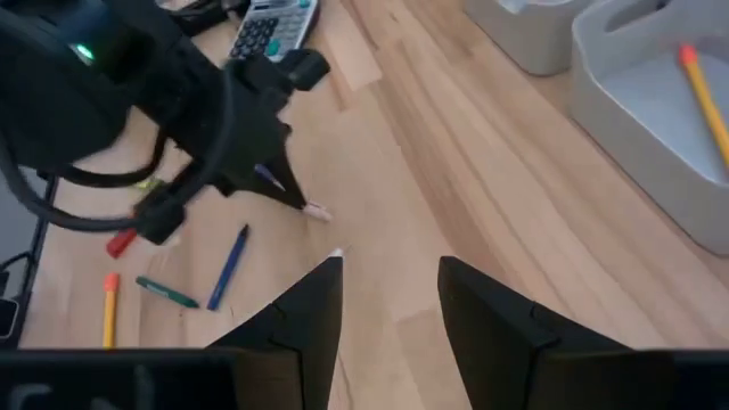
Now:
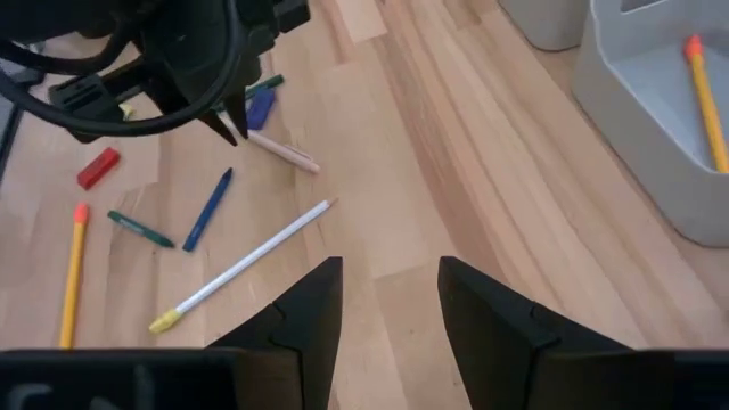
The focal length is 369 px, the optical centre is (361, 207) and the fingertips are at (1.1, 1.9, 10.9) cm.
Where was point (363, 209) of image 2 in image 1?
[377, 253]
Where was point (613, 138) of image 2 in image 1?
[617, 156]
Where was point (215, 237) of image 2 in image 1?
[237, 294]
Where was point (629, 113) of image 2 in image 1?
[627, 132]
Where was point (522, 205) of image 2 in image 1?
[532, 230]
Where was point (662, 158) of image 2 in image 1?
[669, 175]
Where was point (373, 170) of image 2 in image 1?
[382, 213]
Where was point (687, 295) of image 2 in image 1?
[712, 303]
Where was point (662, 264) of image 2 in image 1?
[682, 275]
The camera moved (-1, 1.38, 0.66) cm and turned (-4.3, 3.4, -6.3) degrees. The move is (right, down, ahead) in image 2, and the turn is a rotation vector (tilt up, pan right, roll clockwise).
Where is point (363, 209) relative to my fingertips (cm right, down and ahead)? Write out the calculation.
In image 1: (377, 253)
Lens distortion: small
Corrected for the turn = (377, 253) rotated by (4.3, -3.4, 6.3) degrees = (352, 225)
Disparity in y = 225 - 209 = 16 px
Pixels from centre = 225 - 207 = 18 px
Depth = (focal length * move down - pixels from centre * move ahead) / disparity = (369 * 1.38 - 18 * 0.66) / 16 = (509.22 - 11.88) / 16 = 497.34 / 16 = 31.1 cm
Right of the camera = (x - centre x) * depth / focal length = (363 - 361) * 31.1 / 369 = 0.2 cm
Down from the camera = (y - centre y) * depth / focal length = (209 - 207) * 31.1 / 369 = 0.2 cm
Offset = (right, down, depth) - fingertips = (0.2, 0.2, 31.1) - (1.1, 1.9, 10.9) = (-0.9, -1.7, 20.2) cm
Between the fingers? no
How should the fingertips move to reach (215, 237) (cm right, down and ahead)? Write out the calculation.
In image 1: (237, 294)
Lens distortion: small
Corrected for the turn = (237, 294) rotated by (4.3, -3.4, 6.3) degrees = (207, 252)
Disparity in y = 252 - 237 = 15 px
Pixels from centre = 252 - 207 = 45 px
Depth = (focal length * move down - pixels from centre * move ahead) / disparity = (369 * 1.38 - 45 * 0.66) / 15 = (509.22 - 29.7) / 15 = 479.52 / 15 = 32.0 cm
Right of the camera = (x - centre x) * depth / focal length = (215 - 361) * 32.0 / 369 = -12.7 cm
Down from the camera = (y - centre y) * depth / focal length = (237 - 207) * 32.0 / 369 = 2.6 cm
Offset = (right, down, depth) - fingertips = (-12.7, 2.6, 32.0) - (1.1, 1.9, 10.9) = (-13.8, 0.7, 21.1) cm
Between the fingers? no
